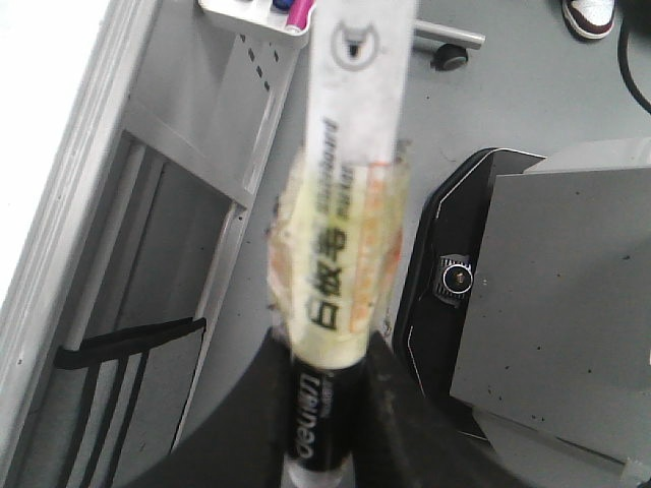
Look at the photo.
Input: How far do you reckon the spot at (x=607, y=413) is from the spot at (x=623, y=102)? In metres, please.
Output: 0.785 meters
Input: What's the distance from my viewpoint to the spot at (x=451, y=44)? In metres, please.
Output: The depth is 1.041 meters.
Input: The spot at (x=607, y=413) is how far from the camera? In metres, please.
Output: Estimated at 0.488 meters.
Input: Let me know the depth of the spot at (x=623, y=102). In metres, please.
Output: 1.046 meters or so.
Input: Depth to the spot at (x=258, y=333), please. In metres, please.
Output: Looks like 1.012 meters.
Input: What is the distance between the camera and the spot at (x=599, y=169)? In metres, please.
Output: About 0.602 meters from the camera.
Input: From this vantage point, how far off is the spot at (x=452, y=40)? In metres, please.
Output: It's roughly 1.009 meters from the lens.
